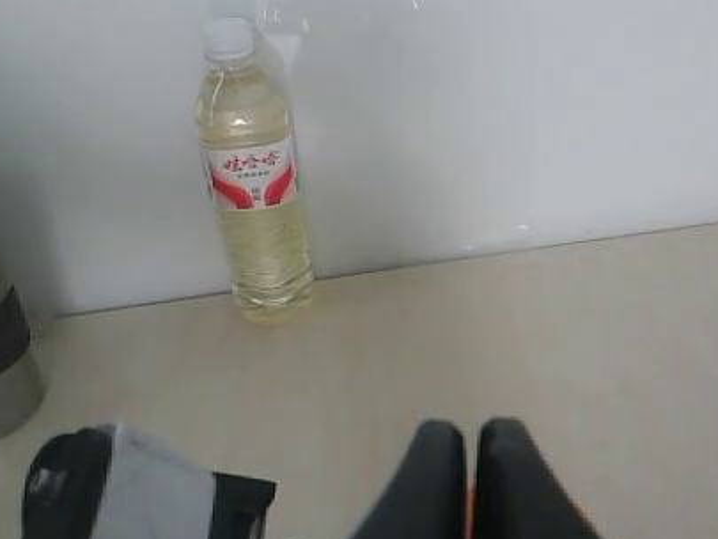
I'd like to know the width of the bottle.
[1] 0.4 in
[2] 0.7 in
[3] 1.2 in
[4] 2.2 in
[4]
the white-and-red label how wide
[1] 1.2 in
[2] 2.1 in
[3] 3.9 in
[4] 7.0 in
[2]
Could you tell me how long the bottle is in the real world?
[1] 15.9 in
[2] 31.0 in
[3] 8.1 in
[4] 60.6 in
[3]
